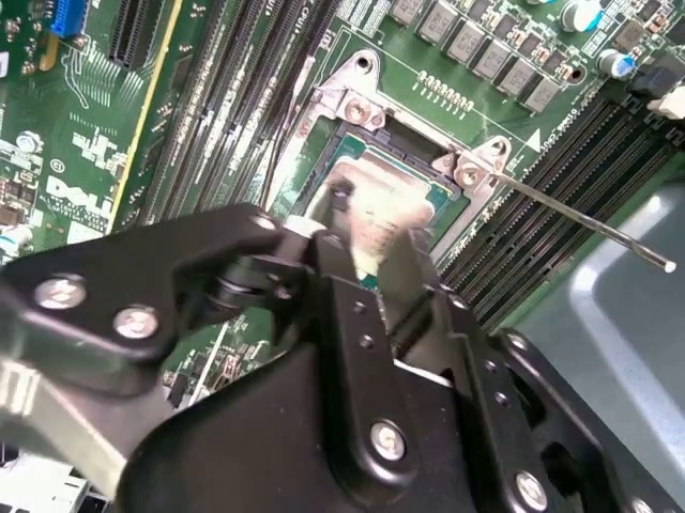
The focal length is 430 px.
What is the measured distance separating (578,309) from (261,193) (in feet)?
0.442

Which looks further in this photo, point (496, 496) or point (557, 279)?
point (557, 279)

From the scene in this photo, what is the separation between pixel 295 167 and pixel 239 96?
31 millimetres

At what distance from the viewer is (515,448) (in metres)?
0.075

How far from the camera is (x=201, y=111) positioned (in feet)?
0.473

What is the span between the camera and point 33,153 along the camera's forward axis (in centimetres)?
15.6

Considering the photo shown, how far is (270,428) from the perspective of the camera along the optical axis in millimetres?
63

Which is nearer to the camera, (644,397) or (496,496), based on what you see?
(496,496)

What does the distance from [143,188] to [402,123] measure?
9.4 centimetres

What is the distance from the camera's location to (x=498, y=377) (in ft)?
0.306

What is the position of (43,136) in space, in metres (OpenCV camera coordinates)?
(-0.108, -0.043, 0.152)

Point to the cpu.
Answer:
(377, 206)

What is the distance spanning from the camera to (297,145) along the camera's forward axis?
0.151m

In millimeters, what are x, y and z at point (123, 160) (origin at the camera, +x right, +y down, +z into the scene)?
(-81, -34, 157)

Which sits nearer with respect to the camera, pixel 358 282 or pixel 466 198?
pixel 358 282

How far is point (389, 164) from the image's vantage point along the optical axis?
0.149 meters

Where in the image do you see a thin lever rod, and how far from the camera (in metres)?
(578, 219), 0.111 metres

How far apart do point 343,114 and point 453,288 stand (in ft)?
0.289

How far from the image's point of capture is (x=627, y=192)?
15.6cm
